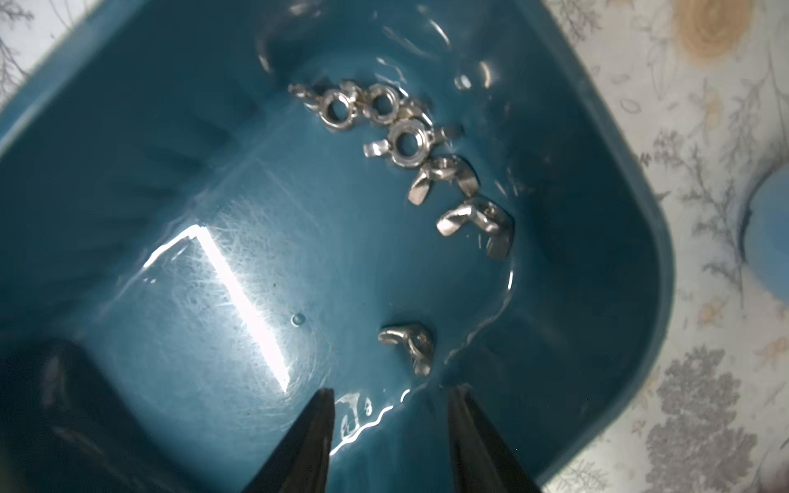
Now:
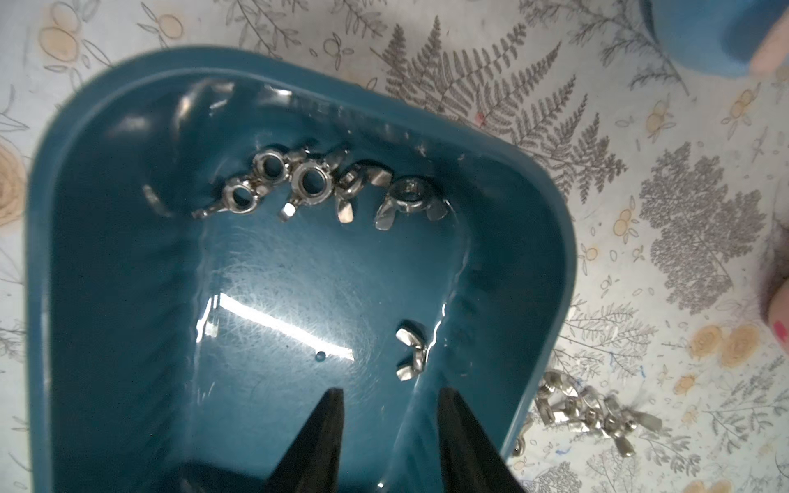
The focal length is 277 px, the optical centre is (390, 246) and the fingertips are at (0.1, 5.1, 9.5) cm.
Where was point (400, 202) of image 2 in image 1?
[480, 216]
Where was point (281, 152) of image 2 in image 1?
[397, 96]
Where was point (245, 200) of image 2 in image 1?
[336, 116]
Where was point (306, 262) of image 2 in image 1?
[349, 213]
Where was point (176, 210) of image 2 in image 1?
[279, 73]
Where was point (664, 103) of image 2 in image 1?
[721, 302]
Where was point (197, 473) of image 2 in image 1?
[74, 362]
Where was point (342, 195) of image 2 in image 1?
[430, 173]
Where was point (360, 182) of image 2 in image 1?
[453, 172]
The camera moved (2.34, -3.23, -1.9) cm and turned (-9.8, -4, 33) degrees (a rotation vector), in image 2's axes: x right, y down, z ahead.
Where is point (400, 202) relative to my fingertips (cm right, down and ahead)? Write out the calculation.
In image 1: (480, 216)
Lens distortion: small
With the camera's turn undone = (480, 216) rotated by (9.8, 4, -33) degrees = (459, 114)
Disparity in y = 114 − 202 = -88 px
Pixels from centre = 114 − 246 = -132 px
Depth = (focal length × move down − pixels from centre × move ahead) / disparity = (277 × (-3.23) − (-132) × (-1.9)) / (-88) = (-894.71 − 250.8) / (-88) = -1145.51 / (-88) = 13.0 cm
Right of the camera ≈ 0.5 cm
Down from the camera ≈ -1.9 cm
From the fingertips = (right, down, depth) − fingertips = (0.5, -1.9, 13.0) − (0.1, 5.1, 9.5) = (0.4, -7.0, 3.5) cm
If I closed now, would that point be between the fingertips? no
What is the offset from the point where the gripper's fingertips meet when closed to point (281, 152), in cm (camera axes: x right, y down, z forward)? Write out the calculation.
In image 1: (397, 96)
Lens distortion: small
With the camera's turn undone = (397, 96) rotated by (9.8, 4, -33) degrees = (311, 50)
Disparity in y = 50 − 152 = -102 px
Pixels from centre = 50 − 246 = -196 px
Depth = (focal length × move down − pixels from centre × move ahead) / disparity = (277 × (-3.23) − (-196) × (-1.9)) / (-102) = (-894.71 − 372.4) / (-102) = -1267.11 / (-102) = 12.4 cm
Right of the camera ≈ -4.9 cm
Down from the camera ≈ -4.0 cm
From the fingertips = (right, down, depth) − fingertips = (-4.9, -4.0, 12.4) − (0.1, 5.1, 9.5) = (-5.0, -9.1, 2.9) cm
If I closed now, would that point be between the fingertips? no
